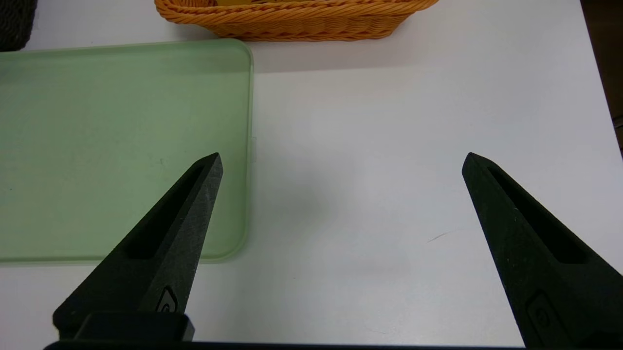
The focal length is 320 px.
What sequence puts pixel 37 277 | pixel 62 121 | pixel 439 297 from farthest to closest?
pixel 62 121
pixel 37 277
pixel 439 297

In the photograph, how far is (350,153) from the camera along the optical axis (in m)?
0.358

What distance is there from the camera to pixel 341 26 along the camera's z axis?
35.2 cm

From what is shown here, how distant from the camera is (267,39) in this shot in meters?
0.396

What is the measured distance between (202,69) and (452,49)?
1.025 ft

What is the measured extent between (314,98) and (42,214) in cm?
34.1

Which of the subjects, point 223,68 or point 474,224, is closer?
point 474,224

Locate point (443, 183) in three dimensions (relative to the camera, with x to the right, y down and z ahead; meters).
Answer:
(0.140, 0.007, 0.343)

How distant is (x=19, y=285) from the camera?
13.40 inches

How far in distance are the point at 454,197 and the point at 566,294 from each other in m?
0.290

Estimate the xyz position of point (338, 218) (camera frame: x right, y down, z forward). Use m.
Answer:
(0.026, 0.044, 0.340)

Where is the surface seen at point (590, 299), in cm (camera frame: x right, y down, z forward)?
(5.6, 2.5, 6.3)

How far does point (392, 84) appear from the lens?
1.240 feet

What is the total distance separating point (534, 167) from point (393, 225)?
169 mm

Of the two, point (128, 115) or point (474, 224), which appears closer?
point (474, 224)

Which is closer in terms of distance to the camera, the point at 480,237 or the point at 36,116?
the point at 480,237

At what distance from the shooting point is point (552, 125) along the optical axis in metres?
0.354

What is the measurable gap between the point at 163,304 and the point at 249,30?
0.364 metres

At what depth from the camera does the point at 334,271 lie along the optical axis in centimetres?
32.6

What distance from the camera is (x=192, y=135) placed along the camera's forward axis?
0.373 metres

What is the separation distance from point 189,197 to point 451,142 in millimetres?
327

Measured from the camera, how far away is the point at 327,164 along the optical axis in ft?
1.169

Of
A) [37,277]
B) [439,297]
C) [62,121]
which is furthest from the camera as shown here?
[62,121]
